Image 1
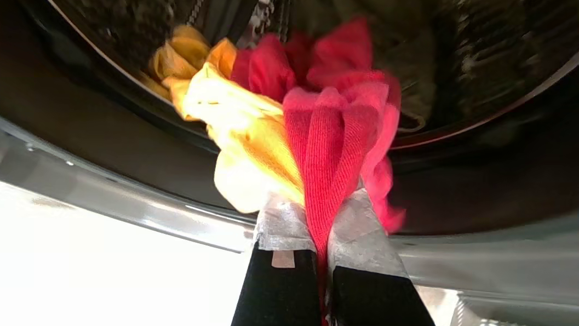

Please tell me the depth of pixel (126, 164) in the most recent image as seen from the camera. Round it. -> Around 36cm
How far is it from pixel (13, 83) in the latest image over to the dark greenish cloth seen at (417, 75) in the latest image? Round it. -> Around 43cm
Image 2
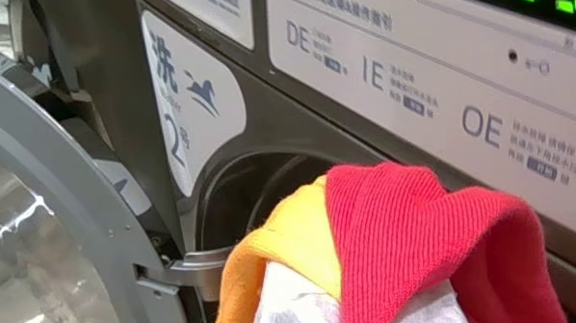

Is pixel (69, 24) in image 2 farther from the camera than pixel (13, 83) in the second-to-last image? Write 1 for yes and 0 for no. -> 1
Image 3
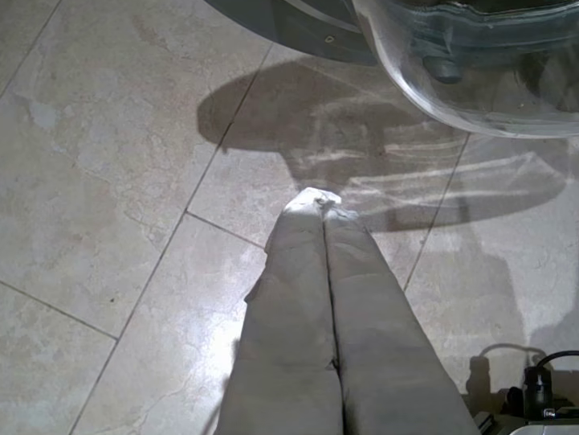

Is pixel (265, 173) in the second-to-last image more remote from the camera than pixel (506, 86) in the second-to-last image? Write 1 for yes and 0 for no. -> 1
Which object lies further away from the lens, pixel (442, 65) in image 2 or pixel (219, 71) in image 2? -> Pixel (219, 71) in image 2
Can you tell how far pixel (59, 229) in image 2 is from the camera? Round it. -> Around 54cm
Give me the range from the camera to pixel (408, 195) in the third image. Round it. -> Around 77cm
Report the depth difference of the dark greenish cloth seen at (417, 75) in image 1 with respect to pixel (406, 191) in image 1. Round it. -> Around 10cm
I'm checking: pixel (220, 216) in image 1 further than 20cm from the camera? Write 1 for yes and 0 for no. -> 1
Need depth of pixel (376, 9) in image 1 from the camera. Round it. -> Around 53cm
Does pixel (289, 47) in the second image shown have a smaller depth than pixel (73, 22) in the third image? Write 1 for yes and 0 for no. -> 1
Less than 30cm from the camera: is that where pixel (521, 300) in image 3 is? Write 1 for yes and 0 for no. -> 0
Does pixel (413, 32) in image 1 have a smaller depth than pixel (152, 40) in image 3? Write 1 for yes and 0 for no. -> 1
